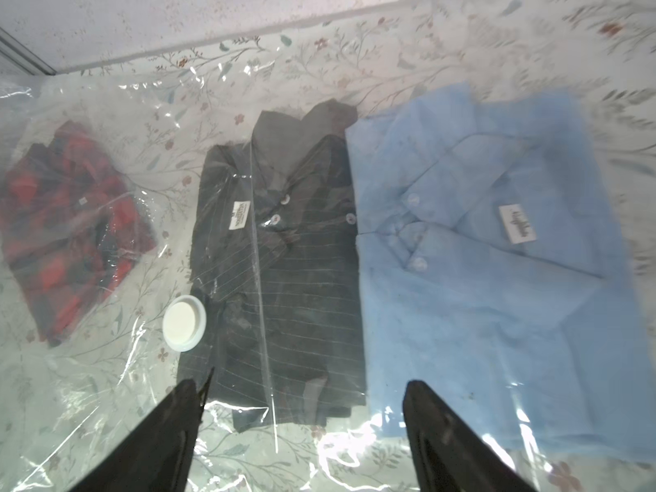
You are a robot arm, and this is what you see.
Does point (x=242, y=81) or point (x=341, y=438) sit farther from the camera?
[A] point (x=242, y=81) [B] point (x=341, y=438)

[A] point (x=242, y=81)

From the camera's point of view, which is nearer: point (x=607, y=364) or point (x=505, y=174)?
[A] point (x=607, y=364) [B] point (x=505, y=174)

[A] point (x=607, y=364)

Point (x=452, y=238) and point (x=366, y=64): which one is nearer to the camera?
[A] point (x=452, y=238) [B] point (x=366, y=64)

[A] point (x=452, y=238)

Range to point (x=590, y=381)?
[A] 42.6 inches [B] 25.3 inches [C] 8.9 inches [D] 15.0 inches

[C] 8.9 inches

